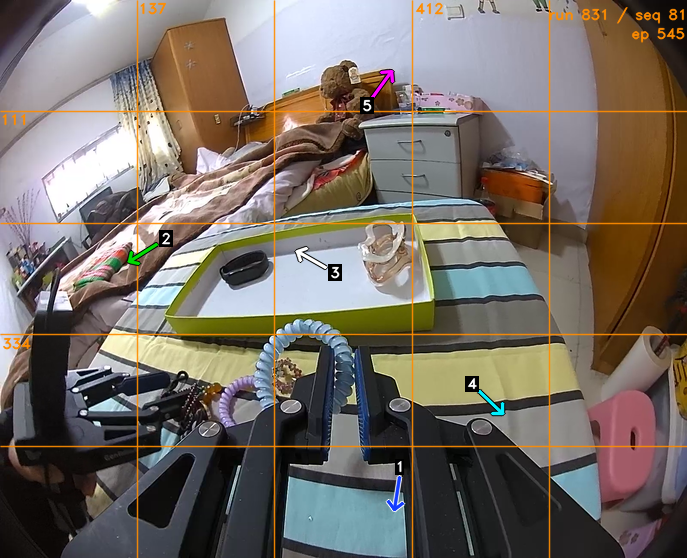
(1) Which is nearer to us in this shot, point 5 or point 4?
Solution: Looks like point 4.
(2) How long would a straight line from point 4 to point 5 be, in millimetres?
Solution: It comes to 1497 mm.
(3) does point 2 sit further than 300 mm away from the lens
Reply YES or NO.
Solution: YES
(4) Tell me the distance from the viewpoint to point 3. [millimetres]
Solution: It's about 344 mm away.
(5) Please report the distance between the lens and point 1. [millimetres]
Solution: That's 111 mm.
